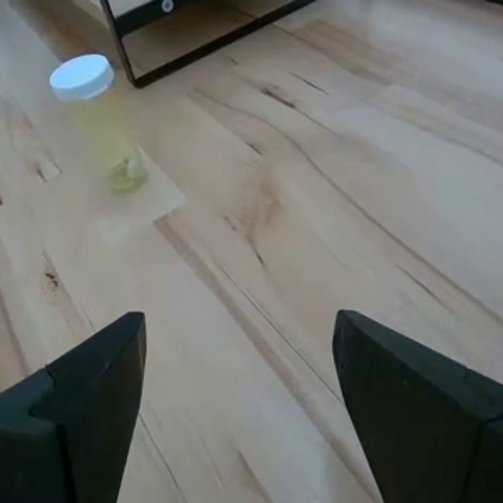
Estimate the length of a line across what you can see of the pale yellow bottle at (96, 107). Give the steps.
Real span ~ 6.7 cm
Edges: (72, 59), (136, 187)
Span in pixels = sqrt((136 - 72)**2 + (187 - 59)**2) = 143 px
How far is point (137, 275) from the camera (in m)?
0.20
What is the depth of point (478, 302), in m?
0.15
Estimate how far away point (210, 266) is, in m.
0.19
